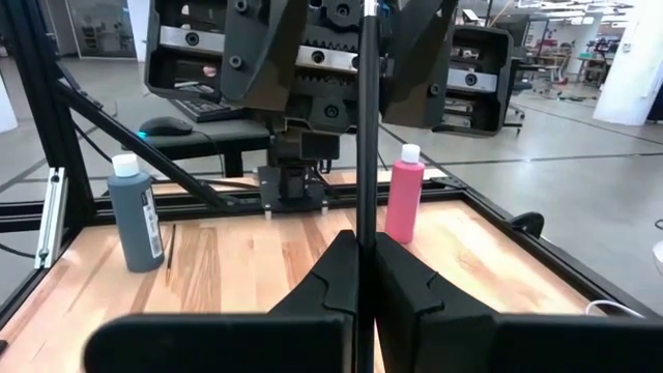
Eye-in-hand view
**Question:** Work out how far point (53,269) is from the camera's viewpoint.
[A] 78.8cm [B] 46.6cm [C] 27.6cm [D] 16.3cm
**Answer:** [B]

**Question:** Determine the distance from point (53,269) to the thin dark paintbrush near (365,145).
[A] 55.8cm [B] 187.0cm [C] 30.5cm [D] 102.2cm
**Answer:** [A]

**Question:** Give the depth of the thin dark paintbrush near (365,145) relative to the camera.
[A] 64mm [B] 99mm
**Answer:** [B]

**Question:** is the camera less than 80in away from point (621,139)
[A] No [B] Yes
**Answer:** [A]

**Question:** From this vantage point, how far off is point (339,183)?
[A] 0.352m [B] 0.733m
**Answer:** [B]

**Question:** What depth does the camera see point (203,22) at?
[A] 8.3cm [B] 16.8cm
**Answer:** [B]

